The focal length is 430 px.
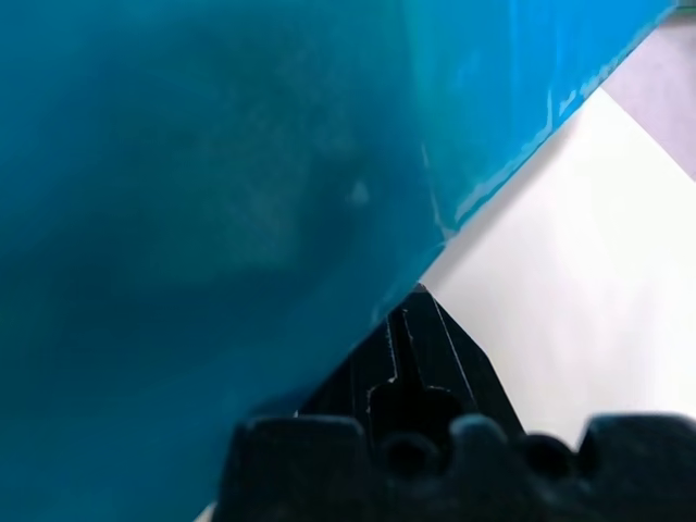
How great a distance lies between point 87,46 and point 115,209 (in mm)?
35

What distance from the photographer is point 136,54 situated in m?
0.093

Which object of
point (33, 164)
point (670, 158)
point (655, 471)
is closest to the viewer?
point (655, 471)

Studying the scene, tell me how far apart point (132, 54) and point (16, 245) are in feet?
0.154

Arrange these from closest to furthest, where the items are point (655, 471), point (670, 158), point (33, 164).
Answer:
point (655, 471), point (33, 164), point (670, 158)

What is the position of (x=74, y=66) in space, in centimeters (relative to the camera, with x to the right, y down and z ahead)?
(-5.6, -4.1, 8.9)

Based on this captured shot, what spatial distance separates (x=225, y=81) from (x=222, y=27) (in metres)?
0.012

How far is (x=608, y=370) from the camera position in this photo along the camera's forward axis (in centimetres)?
14.2

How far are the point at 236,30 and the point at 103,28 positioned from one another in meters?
0.028

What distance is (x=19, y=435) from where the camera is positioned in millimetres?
83

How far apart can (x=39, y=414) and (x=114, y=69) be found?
7.3 cm

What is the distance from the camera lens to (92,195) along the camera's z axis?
0.293 feet

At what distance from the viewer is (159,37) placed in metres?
0.095

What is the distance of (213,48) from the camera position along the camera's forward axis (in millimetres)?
99

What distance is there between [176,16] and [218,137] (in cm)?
2.8

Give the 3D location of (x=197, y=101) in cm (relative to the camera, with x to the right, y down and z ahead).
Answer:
(-3.3, -3.7, 9.8)

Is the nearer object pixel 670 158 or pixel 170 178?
pixel 170 178

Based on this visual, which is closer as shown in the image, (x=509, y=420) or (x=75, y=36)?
(x=509, y=420)

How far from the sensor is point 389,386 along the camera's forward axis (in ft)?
0.217

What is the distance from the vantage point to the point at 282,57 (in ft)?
0.343

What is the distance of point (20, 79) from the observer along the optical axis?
86 millimetres

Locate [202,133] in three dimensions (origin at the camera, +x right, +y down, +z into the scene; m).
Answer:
(-0.032, -0.029, 0.098)
